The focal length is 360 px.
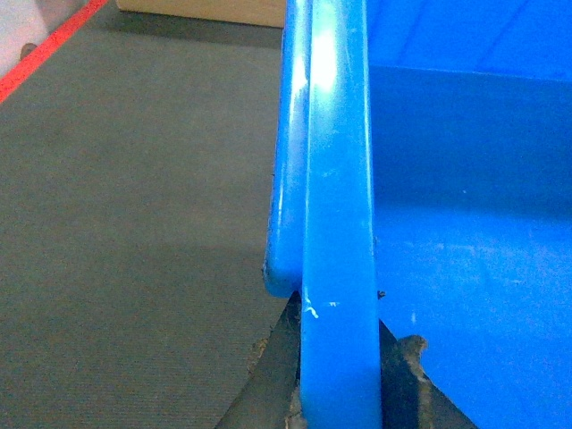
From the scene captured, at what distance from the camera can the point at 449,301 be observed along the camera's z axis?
0.235m

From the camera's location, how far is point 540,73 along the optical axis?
29.1 centimetres

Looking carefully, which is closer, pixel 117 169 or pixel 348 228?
pixel 348 228

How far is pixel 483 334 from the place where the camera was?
0.229 metres

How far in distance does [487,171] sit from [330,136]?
0.235 metres

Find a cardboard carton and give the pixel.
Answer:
(206, 10)

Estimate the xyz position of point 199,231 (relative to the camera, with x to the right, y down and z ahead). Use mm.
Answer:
(-114, 9, 440)

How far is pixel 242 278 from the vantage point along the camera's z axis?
39.6 centimetres

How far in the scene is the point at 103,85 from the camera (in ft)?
2.170

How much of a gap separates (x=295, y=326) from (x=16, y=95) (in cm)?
74.9

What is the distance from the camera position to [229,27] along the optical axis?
882 mm

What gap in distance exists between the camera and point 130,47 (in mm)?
774

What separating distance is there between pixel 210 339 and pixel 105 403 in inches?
3.87

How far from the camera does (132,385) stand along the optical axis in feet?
1.026

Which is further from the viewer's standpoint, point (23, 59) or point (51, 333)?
point (23, 59)

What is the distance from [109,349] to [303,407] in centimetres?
32.9

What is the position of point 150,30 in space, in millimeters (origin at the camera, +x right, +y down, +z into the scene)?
(-334, -449, 839)

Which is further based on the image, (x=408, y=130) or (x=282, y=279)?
(x=408, y=130)
